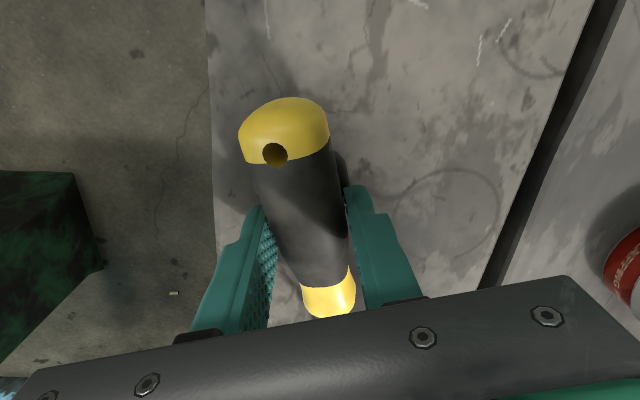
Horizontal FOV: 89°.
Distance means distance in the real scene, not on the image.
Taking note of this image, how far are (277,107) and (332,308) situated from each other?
0.309 feet

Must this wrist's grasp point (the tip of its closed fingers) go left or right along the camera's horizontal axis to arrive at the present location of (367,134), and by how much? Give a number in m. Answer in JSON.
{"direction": "right", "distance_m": 0.026}

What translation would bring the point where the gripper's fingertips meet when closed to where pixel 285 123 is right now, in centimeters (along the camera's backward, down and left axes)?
(4.6, -3.1, 0.7)

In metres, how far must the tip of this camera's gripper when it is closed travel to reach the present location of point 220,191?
0.046

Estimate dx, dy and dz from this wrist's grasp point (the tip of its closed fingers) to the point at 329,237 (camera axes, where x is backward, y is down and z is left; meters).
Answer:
(0.024, 0.008, -0.008)

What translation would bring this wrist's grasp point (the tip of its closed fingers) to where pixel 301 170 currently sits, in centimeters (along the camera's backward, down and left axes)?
(4.0, -1.7, 0.2)

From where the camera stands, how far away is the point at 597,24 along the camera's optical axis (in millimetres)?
138

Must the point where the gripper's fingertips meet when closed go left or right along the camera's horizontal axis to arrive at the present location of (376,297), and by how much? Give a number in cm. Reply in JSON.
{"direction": "right", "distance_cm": 1.9}

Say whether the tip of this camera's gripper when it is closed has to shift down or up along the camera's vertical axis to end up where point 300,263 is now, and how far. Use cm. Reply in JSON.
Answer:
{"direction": "down", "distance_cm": 2.0}

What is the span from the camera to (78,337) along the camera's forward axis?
131.3cm

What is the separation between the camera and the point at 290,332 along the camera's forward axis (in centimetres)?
6.3

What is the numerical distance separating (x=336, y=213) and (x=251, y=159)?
3.9 cm

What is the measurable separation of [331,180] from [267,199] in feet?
0.082

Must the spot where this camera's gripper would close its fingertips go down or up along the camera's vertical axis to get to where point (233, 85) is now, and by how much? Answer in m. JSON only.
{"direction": "up", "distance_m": 0.054}

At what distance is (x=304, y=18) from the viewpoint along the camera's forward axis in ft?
0.414

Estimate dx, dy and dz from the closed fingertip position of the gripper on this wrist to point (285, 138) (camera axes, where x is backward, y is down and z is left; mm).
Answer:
(46, -27, 7)

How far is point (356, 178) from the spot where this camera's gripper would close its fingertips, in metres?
0.028

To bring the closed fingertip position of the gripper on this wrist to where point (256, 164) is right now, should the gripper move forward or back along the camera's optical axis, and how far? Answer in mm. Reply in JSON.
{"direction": "back", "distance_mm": 38}

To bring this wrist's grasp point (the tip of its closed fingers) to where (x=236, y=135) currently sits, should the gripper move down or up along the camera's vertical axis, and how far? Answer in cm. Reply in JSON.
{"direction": "up", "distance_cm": 3.5}

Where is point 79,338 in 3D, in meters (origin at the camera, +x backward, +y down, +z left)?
(-1.315, 0.558, 0.970)
